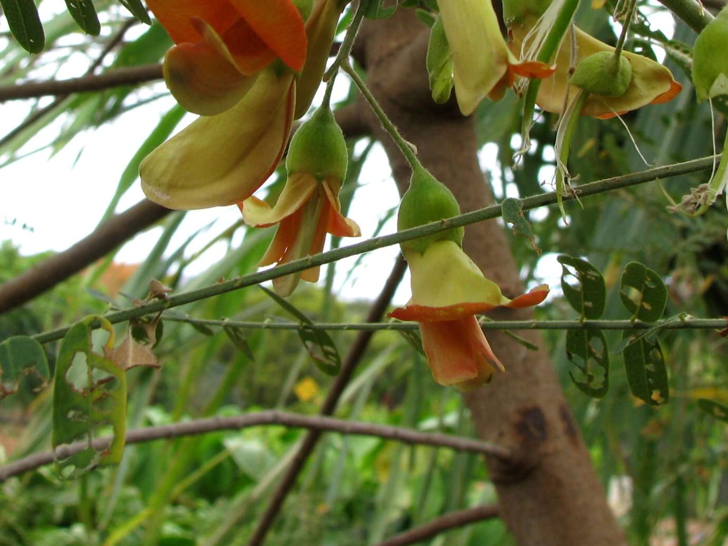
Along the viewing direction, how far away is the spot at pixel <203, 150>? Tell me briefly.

About 0.226 m.

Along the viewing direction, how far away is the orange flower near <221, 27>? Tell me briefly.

About 0.213 m.

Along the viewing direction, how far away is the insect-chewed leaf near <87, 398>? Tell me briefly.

About 0.257 m.

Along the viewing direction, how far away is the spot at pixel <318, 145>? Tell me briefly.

About 0.253 m.

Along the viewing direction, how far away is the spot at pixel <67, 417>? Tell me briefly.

About 0.253 m.

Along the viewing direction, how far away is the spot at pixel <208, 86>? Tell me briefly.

About 0.215 m.

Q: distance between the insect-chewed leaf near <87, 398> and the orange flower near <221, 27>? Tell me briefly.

Somewhere around 0.082 m.

